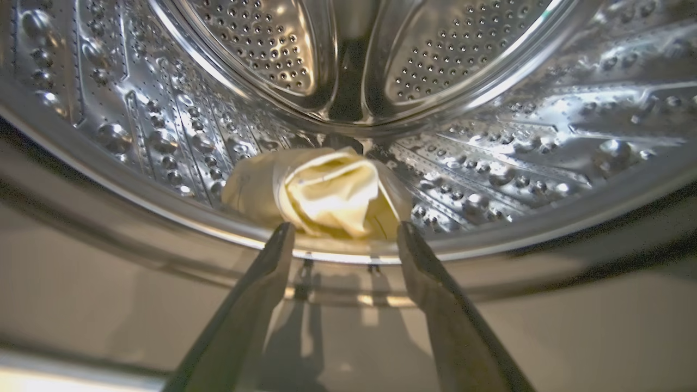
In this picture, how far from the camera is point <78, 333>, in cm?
It's roughly 10.3cm from the lens.

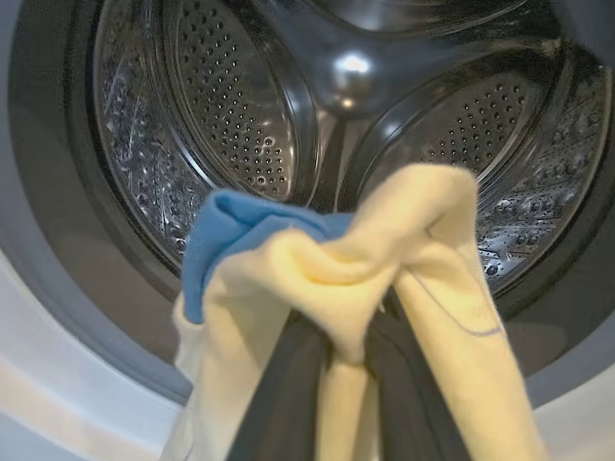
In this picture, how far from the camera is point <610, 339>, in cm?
It's roughly 16.8cm from the lens.

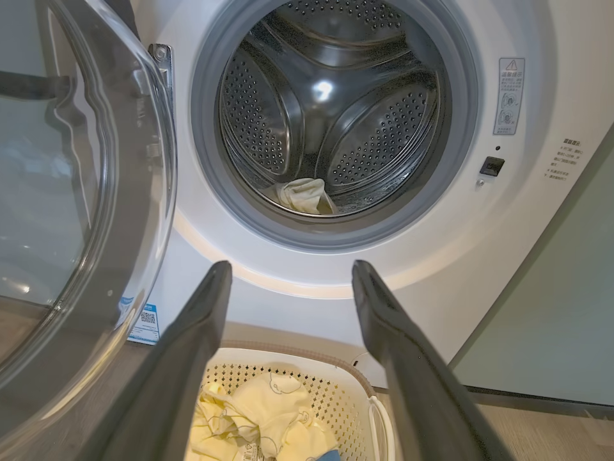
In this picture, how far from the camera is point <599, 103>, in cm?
It's roughly 31.8cm from the lens.

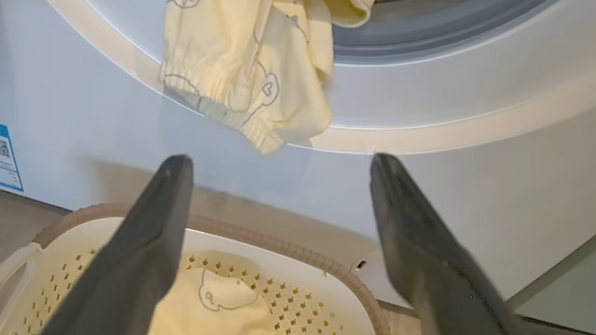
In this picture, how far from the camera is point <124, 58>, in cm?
It's roughly 34.5cm from the lens.

